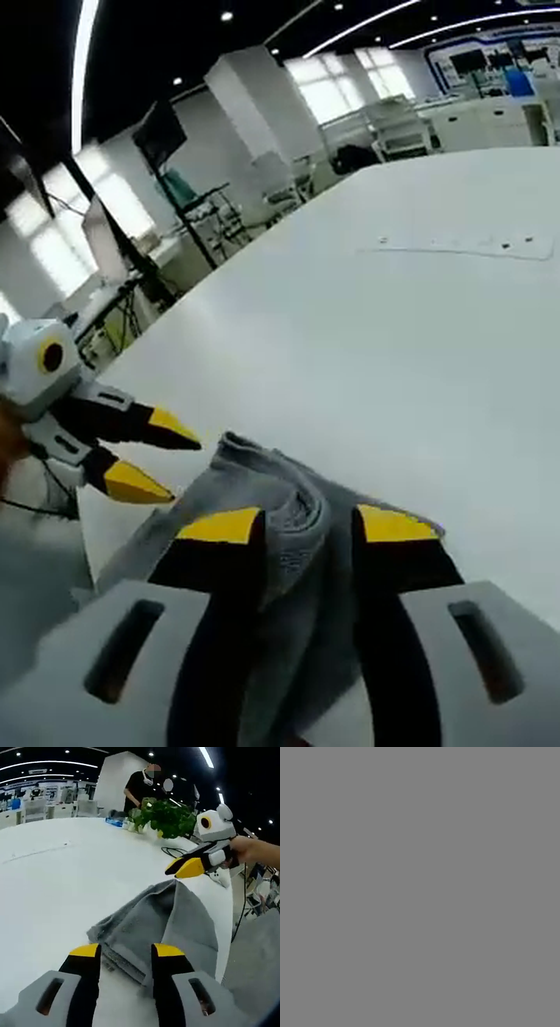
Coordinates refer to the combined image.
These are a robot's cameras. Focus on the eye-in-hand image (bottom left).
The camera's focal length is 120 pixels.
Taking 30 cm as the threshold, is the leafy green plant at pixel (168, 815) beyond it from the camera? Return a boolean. true
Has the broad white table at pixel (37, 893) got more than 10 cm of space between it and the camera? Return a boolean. true
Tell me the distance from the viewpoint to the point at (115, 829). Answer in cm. 73.0
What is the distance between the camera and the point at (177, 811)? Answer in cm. 56.9
